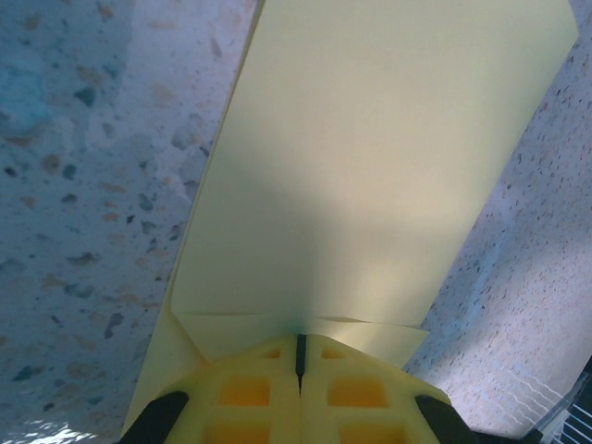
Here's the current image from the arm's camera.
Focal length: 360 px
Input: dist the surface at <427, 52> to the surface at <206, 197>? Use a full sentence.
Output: The surface at <206, 197> lies at a distance from the surface at <427, 52> of about 2.4 in.
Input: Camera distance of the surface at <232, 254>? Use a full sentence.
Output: From the look of it, the surface at <232, 254> is 2.8 in from the camera.
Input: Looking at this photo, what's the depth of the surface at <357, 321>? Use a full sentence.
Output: The surface at <357, 321> appears at a camera distance of 4.2 in.
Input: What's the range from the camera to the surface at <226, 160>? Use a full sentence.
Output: The surface at <226, 160> has a depth from the camera of 2.4 in.
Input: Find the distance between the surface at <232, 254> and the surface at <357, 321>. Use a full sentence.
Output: The surface at <232, 254> and the surface at <357, 321> sit about 2.1 in from each other.
